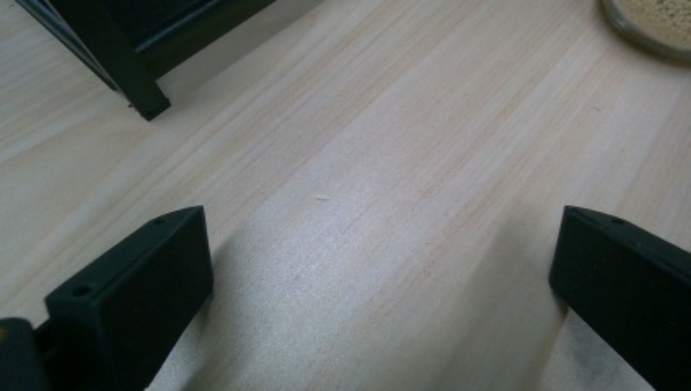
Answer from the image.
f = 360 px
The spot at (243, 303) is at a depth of 0.139 m.
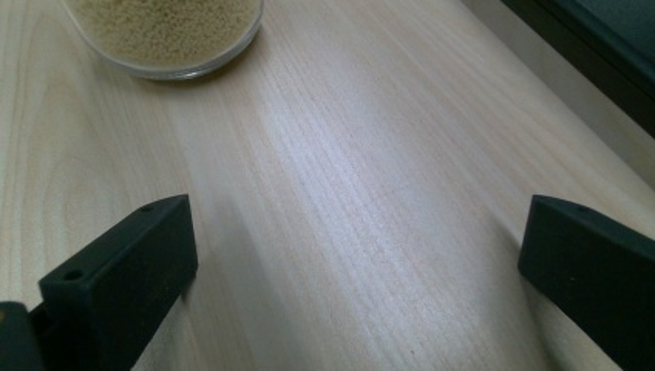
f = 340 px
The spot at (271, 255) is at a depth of 0.130 m.
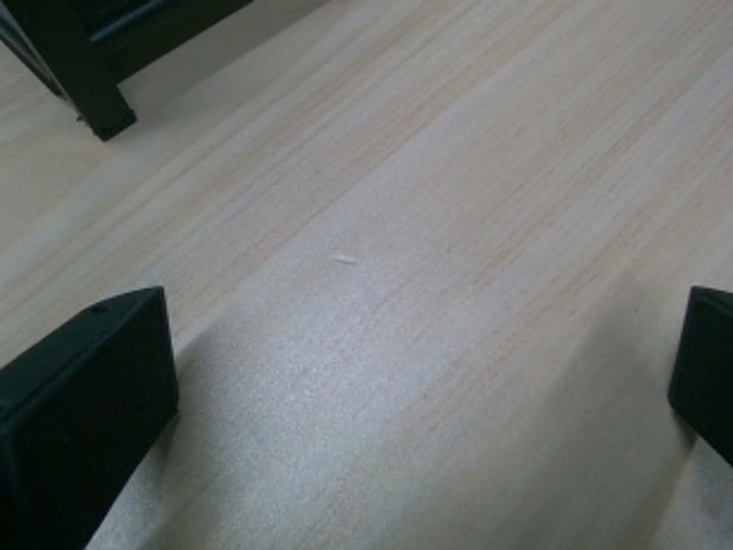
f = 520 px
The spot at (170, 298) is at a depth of 0.156 m.
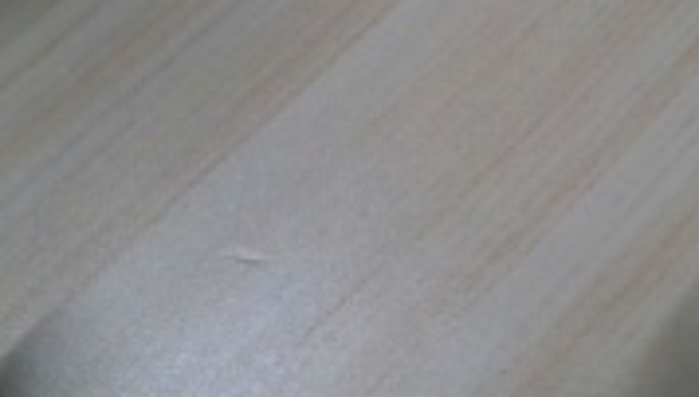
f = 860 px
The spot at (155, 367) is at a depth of 0.146 m.
